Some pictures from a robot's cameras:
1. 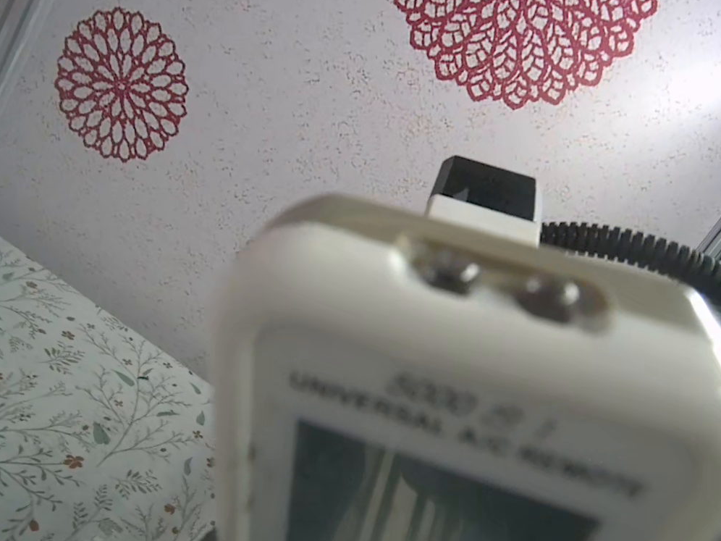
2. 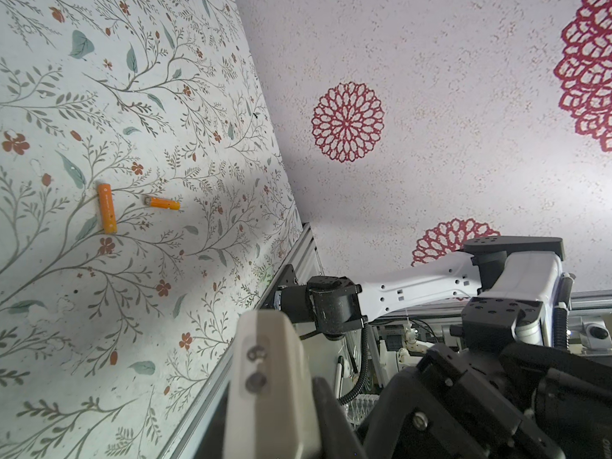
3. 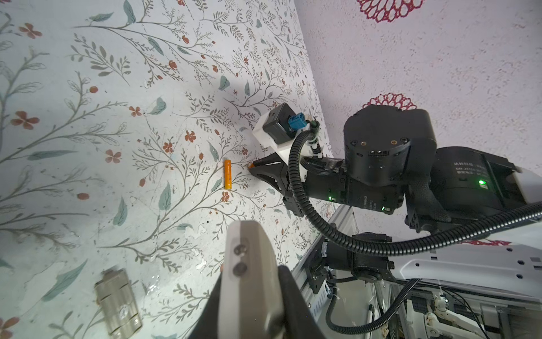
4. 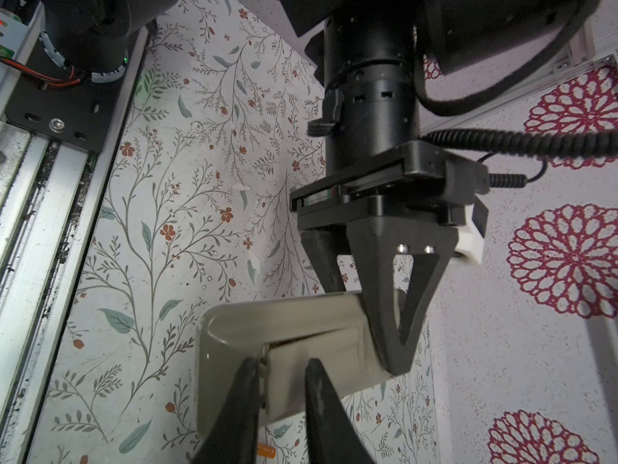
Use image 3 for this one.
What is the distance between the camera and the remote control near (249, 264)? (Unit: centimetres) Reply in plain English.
The remote control near (249, 264) sits about 6.8 cm away.

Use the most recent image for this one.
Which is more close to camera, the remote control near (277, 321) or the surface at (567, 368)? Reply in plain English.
The remote control near (277, 321) is closest.

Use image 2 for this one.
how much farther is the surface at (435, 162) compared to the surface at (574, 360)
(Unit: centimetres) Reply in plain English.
Around 46.7 cm, I think.

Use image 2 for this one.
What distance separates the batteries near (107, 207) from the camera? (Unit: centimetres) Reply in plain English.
It's about 24.1 cm away.

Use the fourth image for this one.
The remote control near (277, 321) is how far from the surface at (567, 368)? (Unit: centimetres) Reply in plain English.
Estimated: 69.6 cm.

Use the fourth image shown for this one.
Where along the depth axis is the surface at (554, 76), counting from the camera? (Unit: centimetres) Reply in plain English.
Around 63.6 cm.

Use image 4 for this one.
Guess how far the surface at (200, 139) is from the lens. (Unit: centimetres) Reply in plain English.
I'd say 32.2 cm.

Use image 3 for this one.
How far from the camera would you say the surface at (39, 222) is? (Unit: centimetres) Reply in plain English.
14.8 cm.

